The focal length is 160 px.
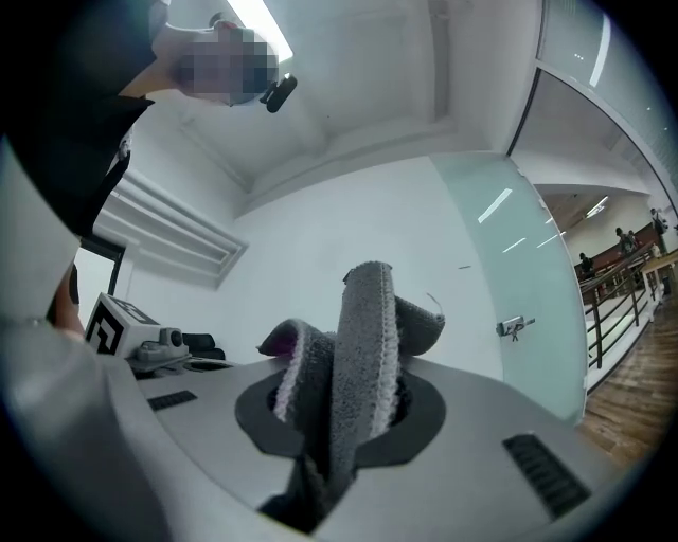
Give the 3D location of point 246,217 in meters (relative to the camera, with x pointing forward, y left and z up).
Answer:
(1.683, 1.140, 0.613)

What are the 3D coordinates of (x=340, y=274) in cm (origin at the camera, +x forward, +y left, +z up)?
(112.1, 1.4, -3.9)

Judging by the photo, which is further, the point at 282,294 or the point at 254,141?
the point at 254,141

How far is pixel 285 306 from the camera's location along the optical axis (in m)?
1.206

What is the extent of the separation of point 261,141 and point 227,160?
55.6cm

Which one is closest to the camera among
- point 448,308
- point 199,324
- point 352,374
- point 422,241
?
point 352,374

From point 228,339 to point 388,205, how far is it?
188.3cm

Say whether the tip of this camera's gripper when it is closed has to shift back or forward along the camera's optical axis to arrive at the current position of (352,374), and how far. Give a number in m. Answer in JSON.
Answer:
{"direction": "back", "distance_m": 0.041}

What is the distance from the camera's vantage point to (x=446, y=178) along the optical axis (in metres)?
1.055

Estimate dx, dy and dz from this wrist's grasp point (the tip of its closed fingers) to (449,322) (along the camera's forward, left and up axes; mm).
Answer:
(720, -645, -264)

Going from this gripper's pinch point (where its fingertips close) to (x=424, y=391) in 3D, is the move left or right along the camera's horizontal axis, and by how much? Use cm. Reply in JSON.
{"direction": "right", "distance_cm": 4.2}

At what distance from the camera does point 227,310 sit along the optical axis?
140.5 cm

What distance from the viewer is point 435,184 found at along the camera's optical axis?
3.504 ft

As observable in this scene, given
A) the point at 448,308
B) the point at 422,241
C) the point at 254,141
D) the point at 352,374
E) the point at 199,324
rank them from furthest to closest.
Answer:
the point at 254,141 > the point at 199,324 > the point at 422,241 > the point at 448,308 > the point at 352,374

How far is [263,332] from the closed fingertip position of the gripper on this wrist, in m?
1.371

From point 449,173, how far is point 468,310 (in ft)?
3.554

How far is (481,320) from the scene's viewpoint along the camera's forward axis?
75.4 cm

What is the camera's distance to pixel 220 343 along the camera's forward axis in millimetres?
1320

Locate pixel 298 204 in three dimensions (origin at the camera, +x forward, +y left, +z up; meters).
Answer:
(1.427, 0.420, 0.611)

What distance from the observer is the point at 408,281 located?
0.975 meters

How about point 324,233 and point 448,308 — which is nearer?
point 448,308

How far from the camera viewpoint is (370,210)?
1.176 metres

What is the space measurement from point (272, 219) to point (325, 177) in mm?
702

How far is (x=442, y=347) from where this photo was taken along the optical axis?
0.801 m

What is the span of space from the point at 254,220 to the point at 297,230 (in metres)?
0.653

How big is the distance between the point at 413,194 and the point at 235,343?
6.602 ft

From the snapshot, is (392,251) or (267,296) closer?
(392,251)
